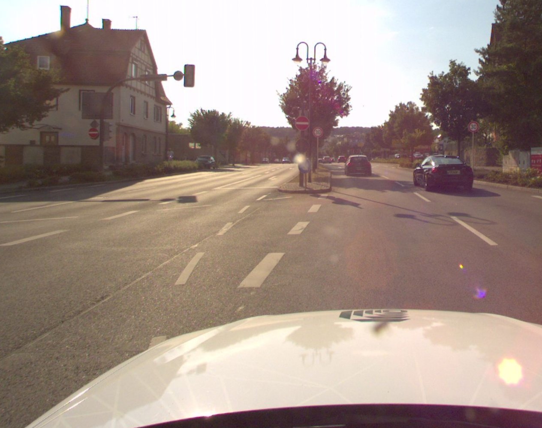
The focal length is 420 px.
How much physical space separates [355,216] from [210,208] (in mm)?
4509

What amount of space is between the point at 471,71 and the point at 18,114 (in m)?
26.3

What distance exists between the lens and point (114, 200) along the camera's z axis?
1657 centimetres

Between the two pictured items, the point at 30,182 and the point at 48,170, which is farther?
the point at 48,170

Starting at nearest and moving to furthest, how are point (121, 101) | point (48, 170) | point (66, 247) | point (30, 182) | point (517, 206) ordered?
point (66, 247) < point (517, 206) < point (30, 182) < point (48, 170) < point (121, 101)

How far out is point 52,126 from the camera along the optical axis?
3448cm

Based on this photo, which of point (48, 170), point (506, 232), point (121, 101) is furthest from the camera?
point (121, 101)

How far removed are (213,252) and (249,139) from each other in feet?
245

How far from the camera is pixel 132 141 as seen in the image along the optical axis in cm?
3735

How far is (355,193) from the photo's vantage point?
15.7 metres

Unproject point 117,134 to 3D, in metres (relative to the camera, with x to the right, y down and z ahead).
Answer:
(-11.03, -6.06, 34.16)

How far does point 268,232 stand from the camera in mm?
8496

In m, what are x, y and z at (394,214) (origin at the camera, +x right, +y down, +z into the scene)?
(3.01, 0.06, 9.84)

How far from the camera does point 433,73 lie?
24683mm

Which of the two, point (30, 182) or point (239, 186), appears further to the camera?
point (30, 182)

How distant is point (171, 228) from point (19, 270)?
299 cm

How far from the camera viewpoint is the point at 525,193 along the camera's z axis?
13.2 m

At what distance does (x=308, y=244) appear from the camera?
285 inches

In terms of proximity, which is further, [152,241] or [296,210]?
[296,210]

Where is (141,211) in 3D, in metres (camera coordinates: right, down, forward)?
(-3.44, -0.15, 12.98)

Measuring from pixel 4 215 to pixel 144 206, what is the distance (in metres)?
3.46

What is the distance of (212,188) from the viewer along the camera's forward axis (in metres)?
20.4

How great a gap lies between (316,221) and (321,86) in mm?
20525
